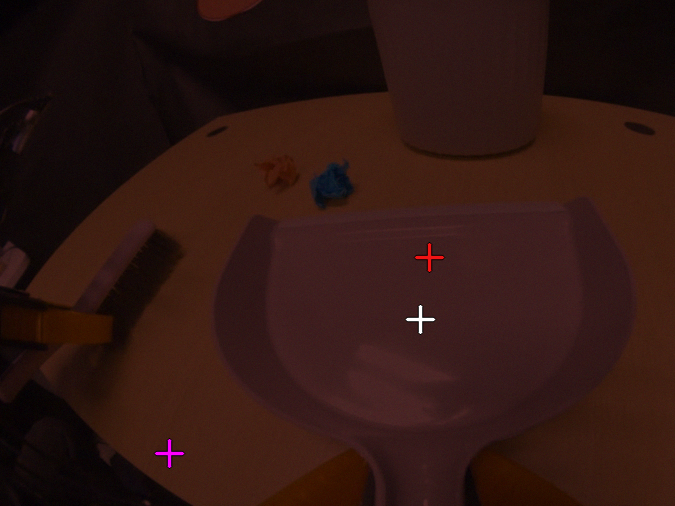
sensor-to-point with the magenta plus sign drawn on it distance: 8 inches
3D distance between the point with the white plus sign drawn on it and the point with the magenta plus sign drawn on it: 8 inches
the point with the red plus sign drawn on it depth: 7 inches
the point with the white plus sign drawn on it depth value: 7 inches
